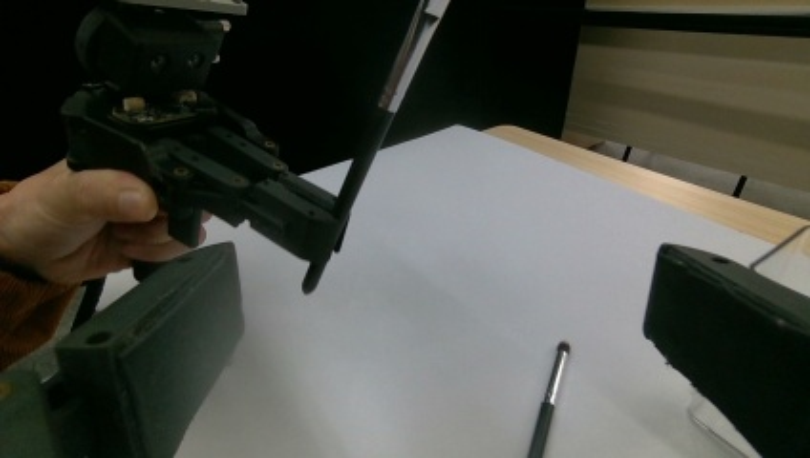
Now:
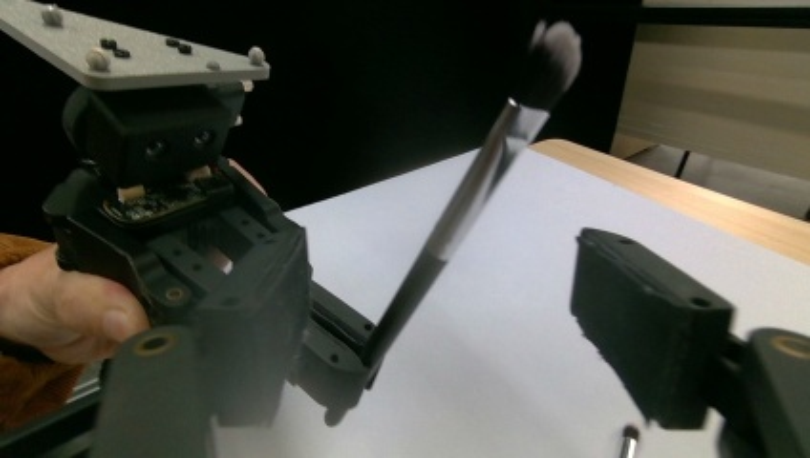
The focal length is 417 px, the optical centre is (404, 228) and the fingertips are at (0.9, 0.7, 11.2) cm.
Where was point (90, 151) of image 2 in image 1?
[99, 68]
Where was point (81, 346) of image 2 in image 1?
[76, 259]
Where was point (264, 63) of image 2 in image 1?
[242, 3]
